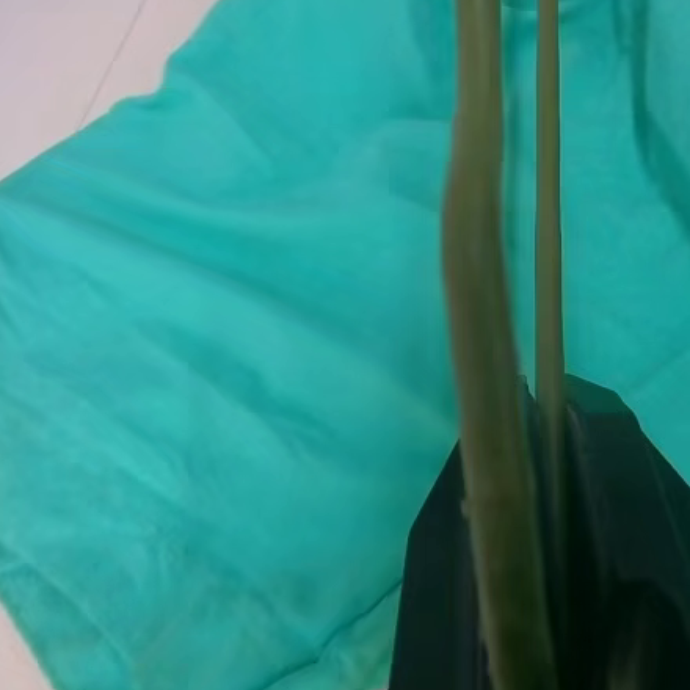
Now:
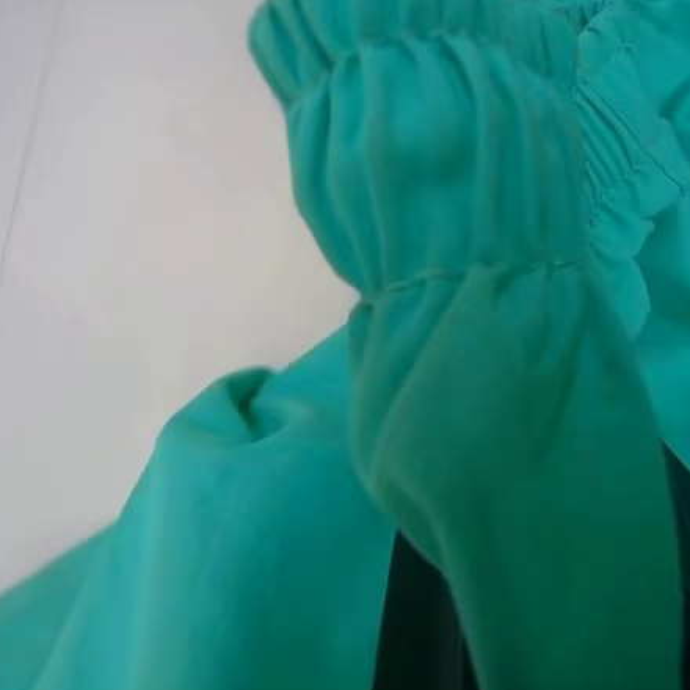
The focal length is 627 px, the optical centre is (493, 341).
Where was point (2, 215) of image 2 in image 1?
[102, 38]
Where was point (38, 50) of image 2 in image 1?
out of view
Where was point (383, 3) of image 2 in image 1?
out of view
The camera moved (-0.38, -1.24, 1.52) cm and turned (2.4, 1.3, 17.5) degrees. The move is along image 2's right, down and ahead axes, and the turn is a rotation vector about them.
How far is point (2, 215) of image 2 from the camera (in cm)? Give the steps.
In image 1: (102, 38)
Lens distortion: too large to triangulate
Depth ≈ 29.6 cm
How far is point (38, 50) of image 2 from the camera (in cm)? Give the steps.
In image 1: out of view, so can't triangulate
Depth ≈ 35.8 cm
